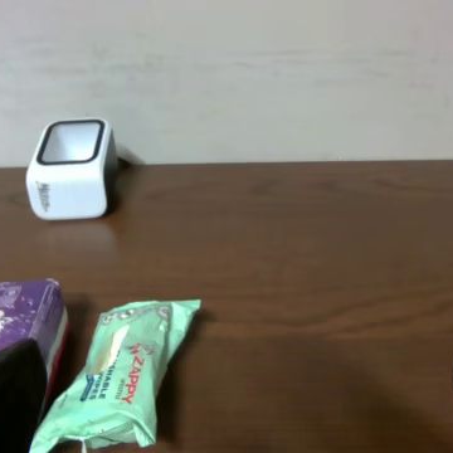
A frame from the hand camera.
[request] With axes x right, y up, z forward, give the vector in inches that goes from the camera to the pale teal soft pouch.
[reply] -3.0, -4.1, 8.8
[request] Give the white rounded barcode scanner's coordinates in the camera frame, in inches, with axes x right, y up, z forward.
[reply] -7.5, 1.3, 18.0
